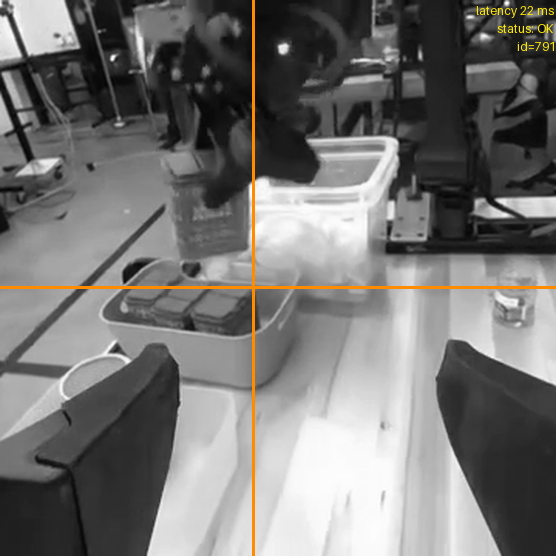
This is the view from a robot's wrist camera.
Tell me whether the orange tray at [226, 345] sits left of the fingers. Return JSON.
{"result": true}
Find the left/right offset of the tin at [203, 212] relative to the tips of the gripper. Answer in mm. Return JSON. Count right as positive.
{"right_mm": -59}
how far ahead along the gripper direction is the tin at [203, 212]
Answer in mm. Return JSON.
{"result_mm": 313}
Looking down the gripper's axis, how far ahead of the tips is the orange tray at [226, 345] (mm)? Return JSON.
{"result_mm": 345}
